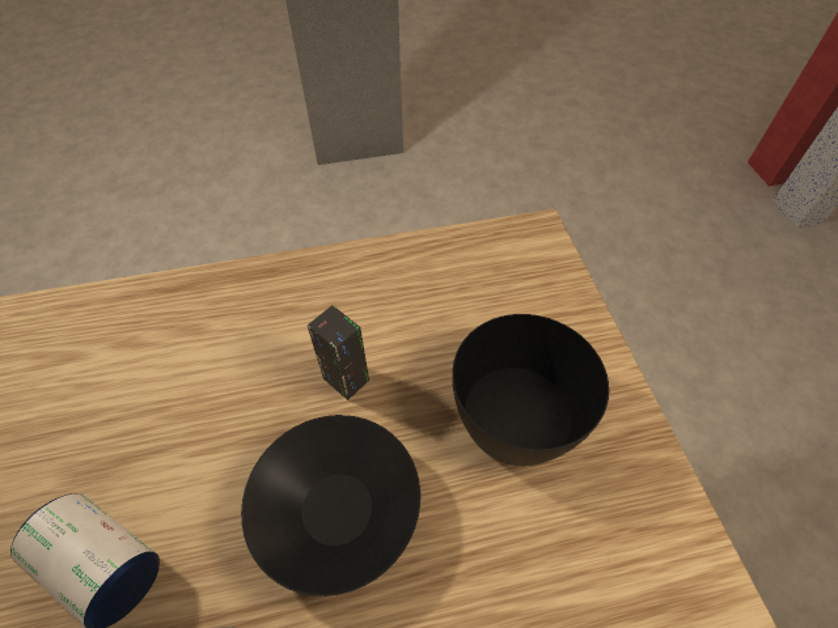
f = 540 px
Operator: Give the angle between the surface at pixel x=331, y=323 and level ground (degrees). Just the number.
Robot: 0
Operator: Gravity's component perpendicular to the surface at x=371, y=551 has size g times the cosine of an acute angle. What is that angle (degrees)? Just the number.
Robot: 39
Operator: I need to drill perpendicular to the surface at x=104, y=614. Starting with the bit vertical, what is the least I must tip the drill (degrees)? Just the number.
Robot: 90
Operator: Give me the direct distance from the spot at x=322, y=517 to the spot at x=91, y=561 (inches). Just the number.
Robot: 8.1
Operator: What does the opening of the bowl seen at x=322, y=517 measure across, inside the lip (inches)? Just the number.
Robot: 6.7
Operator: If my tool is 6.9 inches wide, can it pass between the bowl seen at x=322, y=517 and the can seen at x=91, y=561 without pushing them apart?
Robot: no
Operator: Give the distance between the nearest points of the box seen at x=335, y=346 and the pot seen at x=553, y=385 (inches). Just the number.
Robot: 4.0
